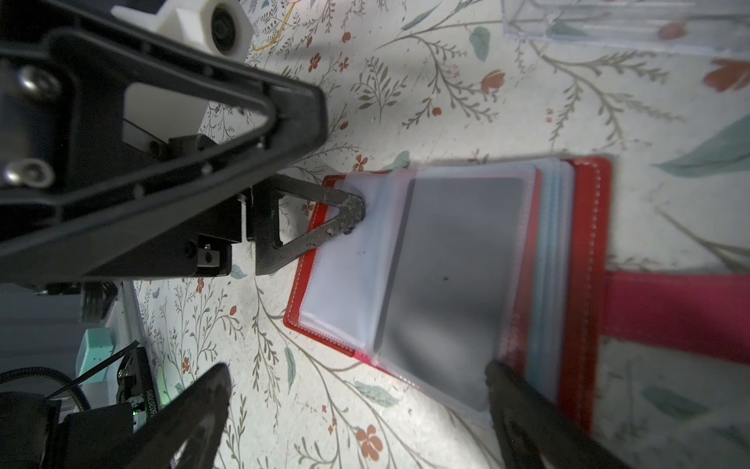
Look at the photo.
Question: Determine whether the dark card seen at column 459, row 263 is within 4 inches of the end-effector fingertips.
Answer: Yes.

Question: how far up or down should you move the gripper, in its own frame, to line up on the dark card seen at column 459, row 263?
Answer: 0.8 inches up.

